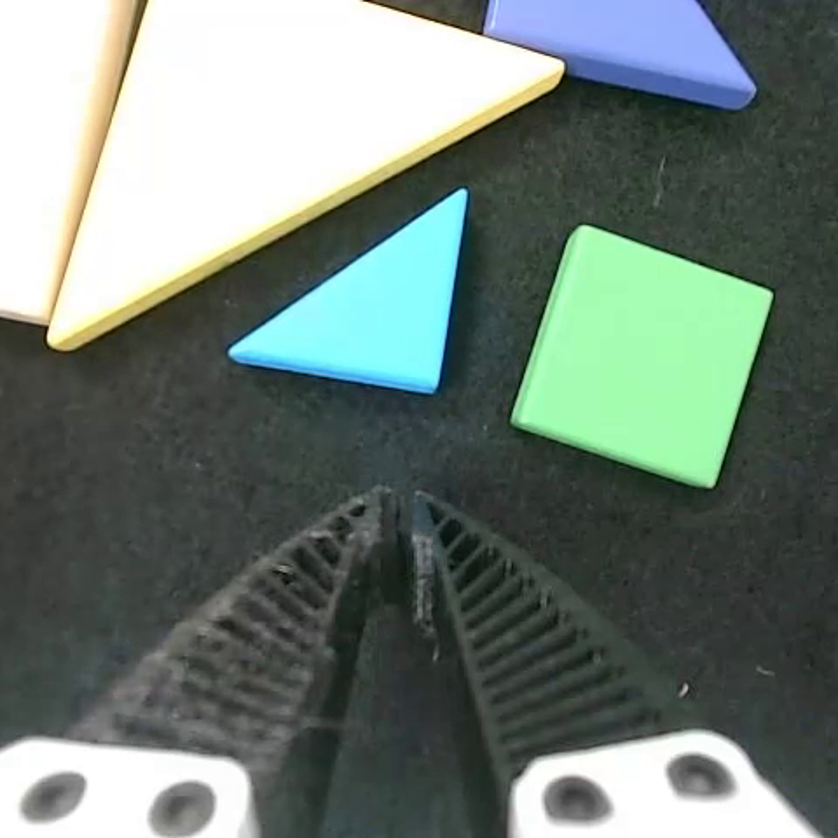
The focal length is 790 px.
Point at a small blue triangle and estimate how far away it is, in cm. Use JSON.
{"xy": [369, 327], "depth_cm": 12.9}
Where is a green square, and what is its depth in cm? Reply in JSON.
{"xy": [648, 332], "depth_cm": 13.1}
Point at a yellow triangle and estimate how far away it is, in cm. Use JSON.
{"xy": [264, 112], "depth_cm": 13.2}
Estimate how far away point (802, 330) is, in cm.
14.2
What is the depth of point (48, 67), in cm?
13.0
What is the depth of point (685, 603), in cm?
13.6
